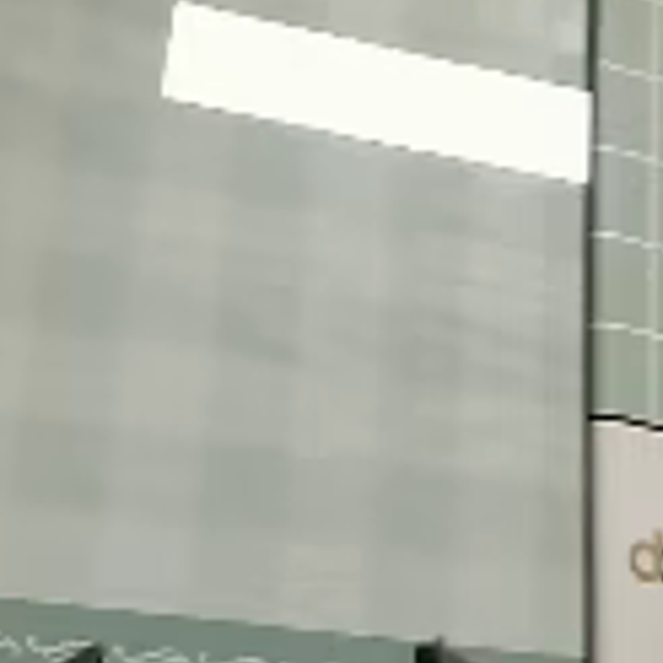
How far is the point at column 191, row 320 from me, looking through this camera, in cm? Number only. 56
Which of the point at column 601, row 137 and the point at column 13, row 229 is at the front, depth-wise? point at column 13, row 229
So how far is the point at column 601, row 137 from the point at column 277, row 153, in cm? Number only. 18
Could you tell me how far apart the point at column 649, row 455 and the point at column 137, row 649 really are, in cm? Number only. 27
Is the gap between the camera and the point at column 277, row 153 smaller than 30cm? No.
From the point at column 13, row 229, how far is the point at column 223, row 83, in cm? Number only. 13
What's the range from the camera to the point at column 137, row 649, in cm? Number only. 50
Find out if the point at column 223, row 83 is farther than 33cm from the camera Yes.
